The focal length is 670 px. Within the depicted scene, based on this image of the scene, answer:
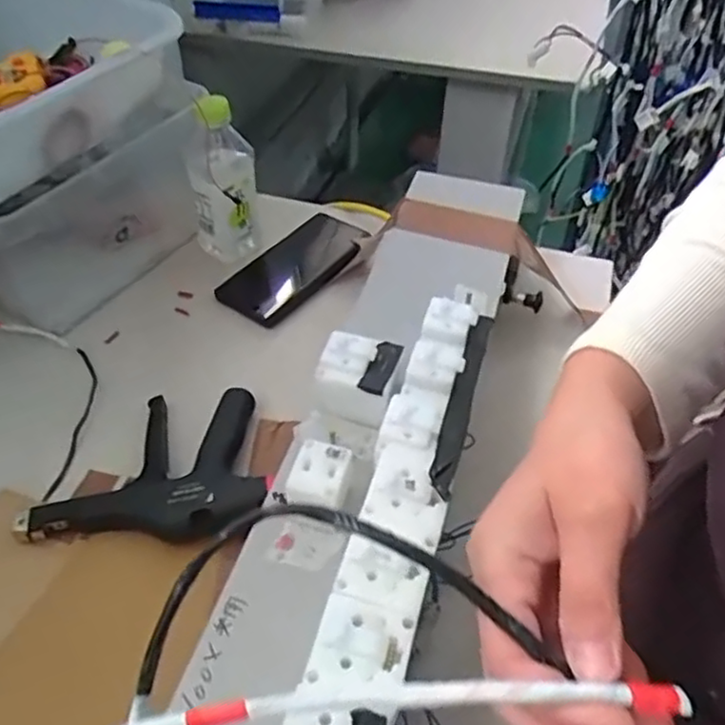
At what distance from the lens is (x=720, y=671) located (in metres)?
0.31

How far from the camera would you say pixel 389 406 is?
1.385 feet

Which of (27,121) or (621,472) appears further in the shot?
(27,121)

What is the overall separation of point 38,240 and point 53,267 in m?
0.05

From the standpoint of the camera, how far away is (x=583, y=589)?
9.48 inches

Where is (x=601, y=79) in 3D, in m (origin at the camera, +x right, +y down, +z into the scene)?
(0.368, -0.435, 1.033)

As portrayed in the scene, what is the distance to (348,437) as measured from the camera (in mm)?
455

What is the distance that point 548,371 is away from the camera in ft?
2.04

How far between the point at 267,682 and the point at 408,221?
1.365 ft

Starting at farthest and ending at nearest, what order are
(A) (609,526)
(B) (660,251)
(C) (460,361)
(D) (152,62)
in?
(D) (152,62) > (C) (460,361) > (B) (660,251) > (A) (609,526)

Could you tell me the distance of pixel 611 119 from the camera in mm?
1028

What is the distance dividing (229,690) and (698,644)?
229mm

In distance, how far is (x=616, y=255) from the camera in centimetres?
118.3

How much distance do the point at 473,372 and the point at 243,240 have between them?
1.123ft

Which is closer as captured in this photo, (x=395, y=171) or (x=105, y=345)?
(x=105, y=345)

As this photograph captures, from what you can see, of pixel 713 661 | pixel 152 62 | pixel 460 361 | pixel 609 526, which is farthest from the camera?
pixel 152 62

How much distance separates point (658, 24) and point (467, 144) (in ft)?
1.18

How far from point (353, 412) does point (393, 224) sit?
239mm

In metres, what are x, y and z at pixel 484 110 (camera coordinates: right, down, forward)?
(0.212, -0.438, 1.164)

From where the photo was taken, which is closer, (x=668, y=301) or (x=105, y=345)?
(x=668, y=301)

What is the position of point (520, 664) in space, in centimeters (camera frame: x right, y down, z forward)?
(5.4, 10.3, 23.2)

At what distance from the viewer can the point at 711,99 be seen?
942mm

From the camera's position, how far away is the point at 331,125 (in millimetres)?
2662
